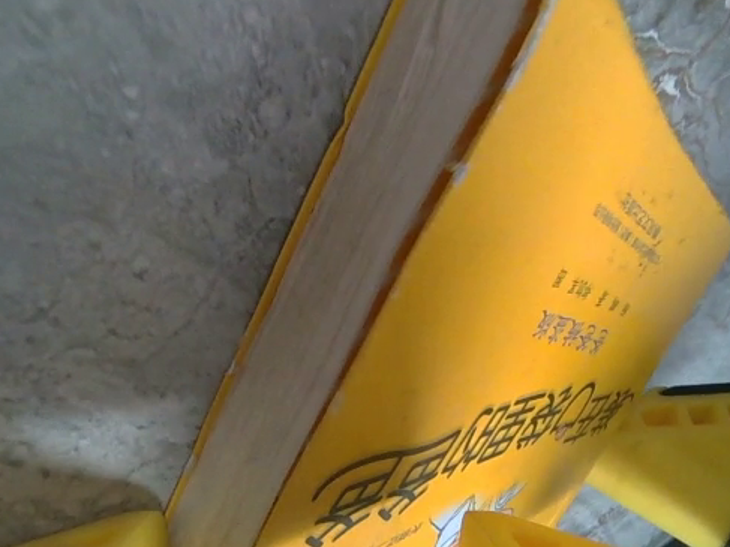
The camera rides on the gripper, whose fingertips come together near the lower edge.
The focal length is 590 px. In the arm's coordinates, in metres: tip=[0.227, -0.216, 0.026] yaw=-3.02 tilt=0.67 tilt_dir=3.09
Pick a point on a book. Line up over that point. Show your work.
Book: at (508, 239)
Going straight down, the gripper lands at: (312, 544)
Offset right in the image: about 0.033 m
Offset up in the image: about 0.045 m
Image right, in the arm's axes = (cos(yaw), sin(yaw)) = (cos(-3.02), sin(-3.02)) = (-0.993, -0.121)
Image up, in the arm's axes = (-sin(yaw), cos(yaw)) = (0.121, -0.993)
Move = offset right * image right + offset up * image up = 0.033 * (-0.993, -0.121) + 0.045 * (0.121, -0.993) = (-0.027, -0.049) m
New position = tip + move = (0.227, -0.216) + (-0.027, -0.049) = (0.200, -0.265) m
Length of the move = sqrt((-0.027)^2 + (-0.049)^2) = 0.056 m
Already lined up (within 0.02 m)? 0.056 >= 0.02, so no
